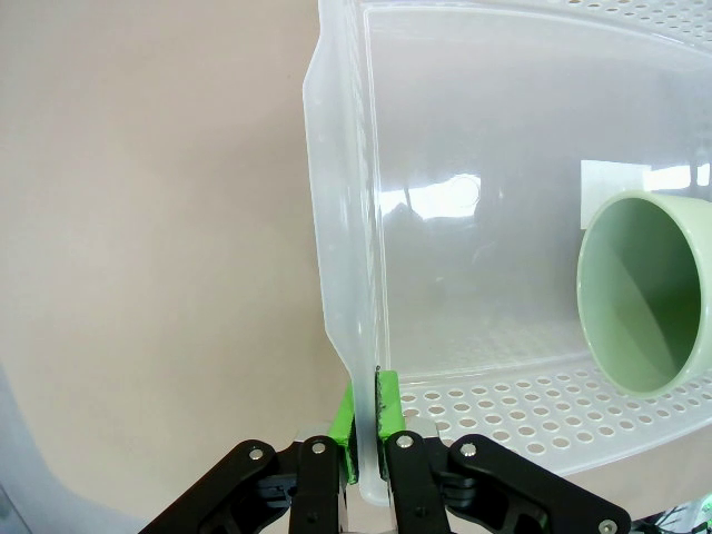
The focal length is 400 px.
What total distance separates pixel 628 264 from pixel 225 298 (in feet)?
0.769

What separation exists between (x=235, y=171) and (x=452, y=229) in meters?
0.122

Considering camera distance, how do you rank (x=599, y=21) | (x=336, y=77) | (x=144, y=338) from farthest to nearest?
(x=144, y=338)
(x=599, y=21)
(x=336, y=77)

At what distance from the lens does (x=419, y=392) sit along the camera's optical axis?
206 mm

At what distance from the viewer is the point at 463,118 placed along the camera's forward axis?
0.625ft

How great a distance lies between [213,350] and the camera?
0.235m

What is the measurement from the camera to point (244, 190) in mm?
213

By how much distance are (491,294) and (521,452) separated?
0.305 feet

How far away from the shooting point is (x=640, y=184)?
19.2cm

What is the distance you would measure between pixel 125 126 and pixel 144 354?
145mm

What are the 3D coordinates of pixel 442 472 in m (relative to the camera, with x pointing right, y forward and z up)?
(0.024, 0.091, -0.049)

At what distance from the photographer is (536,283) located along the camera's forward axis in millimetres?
216

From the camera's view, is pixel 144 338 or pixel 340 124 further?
pixel 144 338

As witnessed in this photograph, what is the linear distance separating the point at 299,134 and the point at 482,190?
101 mm

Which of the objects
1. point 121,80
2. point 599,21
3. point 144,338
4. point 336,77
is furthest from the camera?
point 144,338

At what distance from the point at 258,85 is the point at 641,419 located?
0.274m

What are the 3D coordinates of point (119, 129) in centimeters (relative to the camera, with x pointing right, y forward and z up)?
(-13.7, 20.6, 8.8)

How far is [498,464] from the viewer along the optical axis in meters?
0.087

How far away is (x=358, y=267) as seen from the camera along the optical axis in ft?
0.356

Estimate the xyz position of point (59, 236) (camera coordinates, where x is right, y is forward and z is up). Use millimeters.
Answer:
(-193, 222, 26)

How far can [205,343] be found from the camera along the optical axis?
9.23 inches

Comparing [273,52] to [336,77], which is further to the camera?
[273,52]
